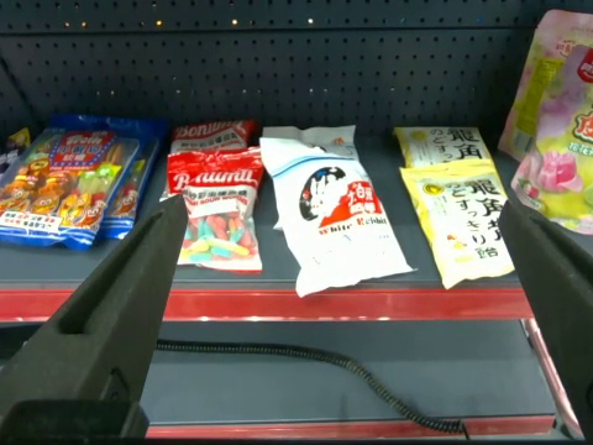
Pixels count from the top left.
Guess how far pixel column 520, row 214 is from the lens. Roughly 112 millimeters.
In this picture, how far from the camera is pixel column 371, row 386? Roughly 719 millimeters.
Estimate how far pixel column 108, row 97 lies from pixel column 262, row 226 in the physical scene. Roughly 308 millimeters.
Let me know the depth of pixel column 234, row 182. Roughly 510 millimeters.
Is pixel column 290, row 94 in front of pixel column 262, row 226, as seen from the camera? No.
How far is pixel column 371, row 386 away from pixel column 234, row 182? Roughly 457 millimeters.
the camera and pixel column 171, row 156 less than 900 millimeters apart? Yes.
What's the distance from my viewpoint to pixel column 108, row 97? Roughly 593 millimeters.
